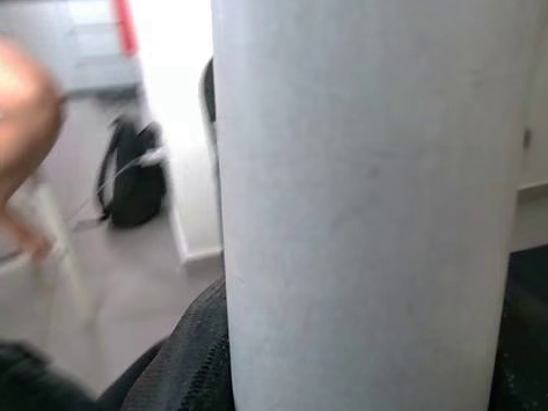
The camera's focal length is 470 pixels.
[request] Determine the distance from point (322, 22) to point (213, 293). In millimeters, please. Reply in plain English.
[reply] About 43 millimetres apart.
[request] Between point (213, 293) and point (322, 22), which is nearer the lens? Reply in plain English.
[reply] Pretty sure it's point (322, 22).
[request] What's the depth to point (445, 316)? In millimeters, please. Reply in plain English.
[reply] That's 52 millimetres.
